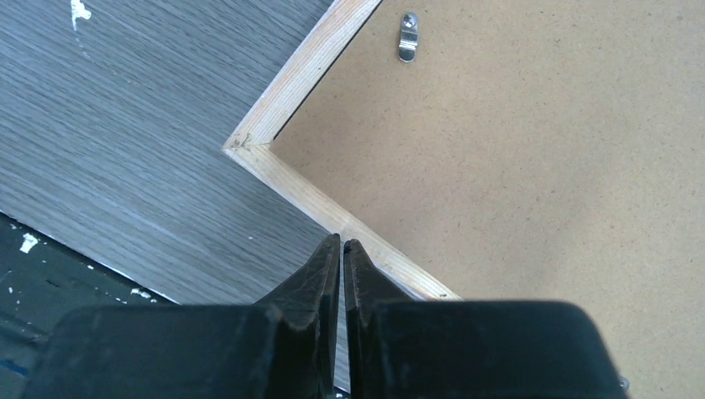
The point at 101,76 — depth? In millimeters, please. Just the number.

165

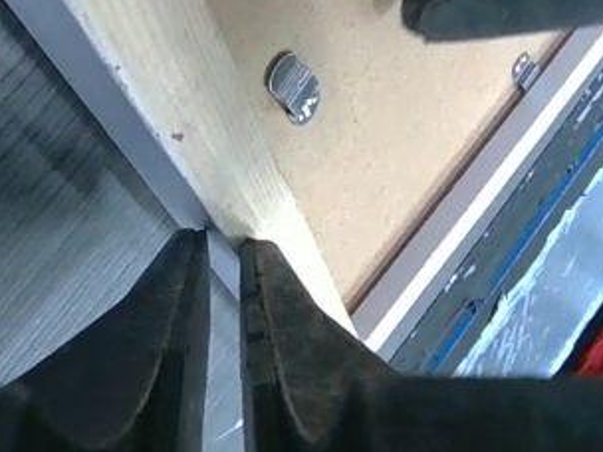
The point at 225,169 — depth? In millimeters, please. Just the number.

129

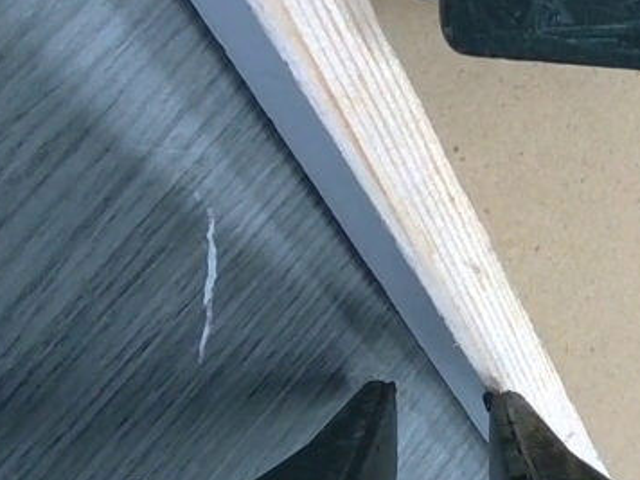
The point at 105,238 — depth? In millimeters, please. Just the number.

119

